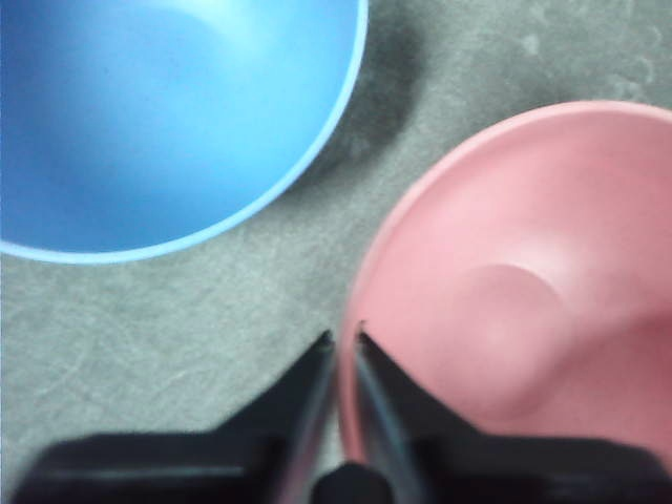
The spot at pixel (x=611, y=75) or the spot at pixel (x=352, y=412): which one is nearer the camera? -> spot at pixel (x=352, y=412)
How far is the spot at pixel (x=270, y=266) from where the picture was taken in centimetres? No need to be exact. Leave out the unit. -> 20
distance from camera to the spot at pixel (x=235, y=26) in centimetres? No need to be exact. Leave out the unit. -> 20
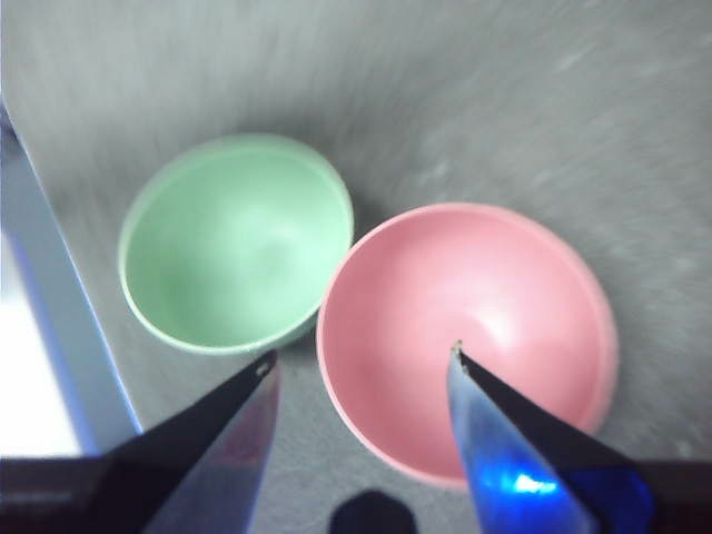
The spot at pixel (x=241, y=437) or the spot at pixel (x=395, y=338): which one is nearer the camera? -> spot at pixel (x=241, y=437)
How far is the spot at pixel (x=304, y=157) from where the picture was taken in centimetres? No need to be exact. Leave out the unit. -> 33
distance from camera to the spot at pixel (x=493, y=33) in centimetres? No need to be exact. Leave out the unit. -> 43
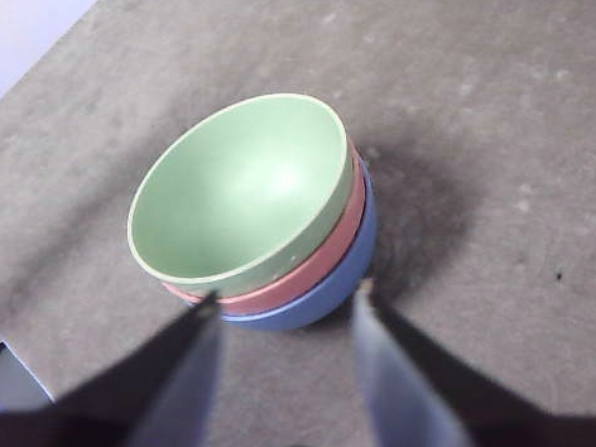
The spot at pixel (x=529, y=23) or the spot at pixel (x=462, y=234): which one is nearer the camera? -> spot at pixel (x=462, y=234)
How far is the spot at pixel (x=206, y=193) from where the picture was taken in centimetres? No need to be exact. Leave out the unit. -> 41
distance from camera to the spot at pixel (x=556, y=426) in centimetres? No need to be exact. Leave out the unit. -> 6
